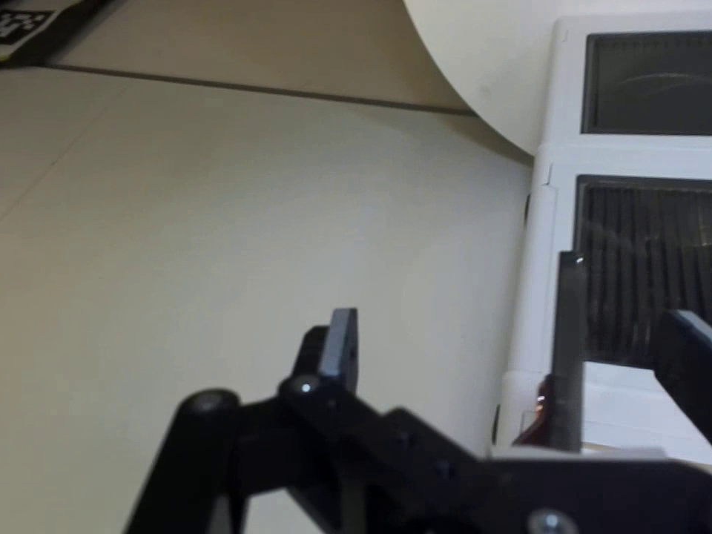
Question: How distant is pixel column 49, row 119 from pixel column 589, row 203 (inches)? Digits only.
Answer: 46.7

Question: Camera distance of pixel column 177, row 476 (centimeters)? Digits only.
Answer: 9.0

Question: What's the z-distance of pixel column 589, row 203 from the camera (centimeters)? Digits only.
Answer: 48.7

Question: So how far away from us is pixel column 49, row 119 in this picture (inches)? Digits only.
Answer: 48.9

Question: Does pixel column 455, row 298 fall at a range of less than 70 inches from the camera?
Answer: yes

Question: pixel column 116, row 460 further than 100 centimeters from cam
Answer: no

